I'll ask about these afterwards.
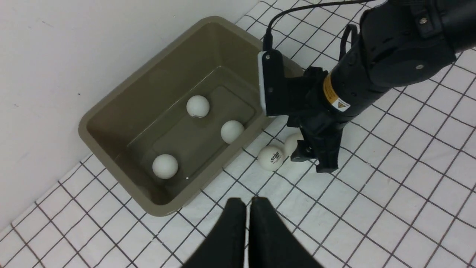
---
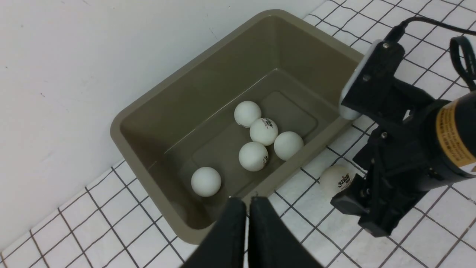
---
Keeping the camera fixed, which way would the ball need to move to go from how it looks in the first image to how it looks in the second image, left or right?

right

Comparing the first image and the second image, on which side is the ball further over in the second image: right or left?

right

